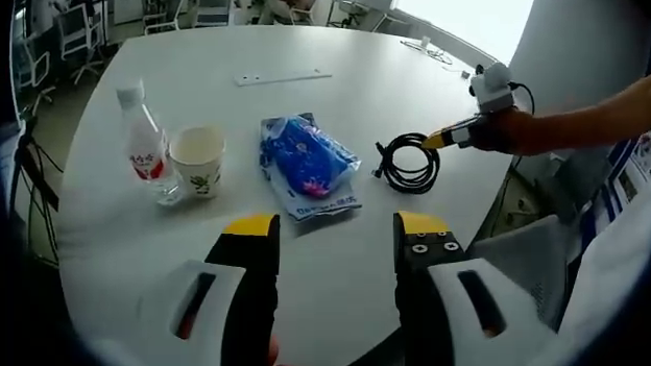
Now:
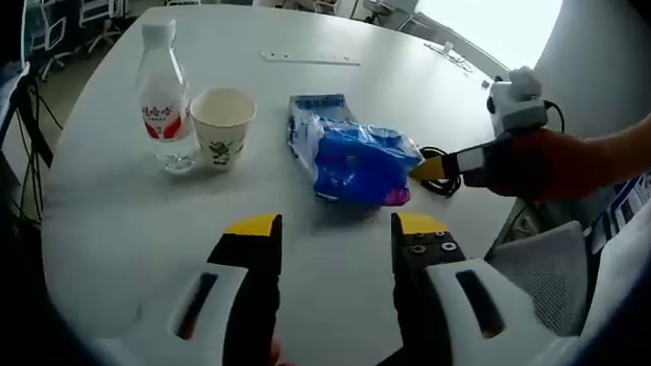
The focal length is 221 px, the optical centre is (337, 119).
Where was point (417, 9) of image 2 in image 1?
[393, 6]
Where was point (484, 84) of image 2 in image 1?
[464, 75]
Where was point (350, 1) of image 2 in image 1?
[325, 5]
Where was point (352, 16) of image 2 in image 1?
[328, 20]
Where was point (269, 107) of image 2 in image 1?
[243, 133]
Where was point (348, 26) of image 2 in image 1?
[321, 36]
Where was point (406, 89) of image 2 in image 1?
[379, 94]
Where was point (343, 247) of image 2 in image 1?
[317, 258]
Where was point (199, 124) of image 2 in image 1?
[179, 164]
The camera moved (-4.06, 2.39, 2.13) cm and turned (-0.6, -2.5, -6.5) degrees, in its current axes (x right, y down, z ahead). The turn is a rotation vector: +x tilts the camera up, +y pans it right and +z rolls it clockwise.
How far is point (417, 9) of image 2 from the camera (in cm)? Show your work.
Same point in image 1: (393, 6)
Lens distortion: too large to triangulate
Depth ≈ 263.5 cm
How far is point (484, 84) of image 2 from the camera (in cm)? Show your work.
Same point in image 1: (464, 75)
Lens distortion: too large to triangulate
Depth ≈ 117.0 cm
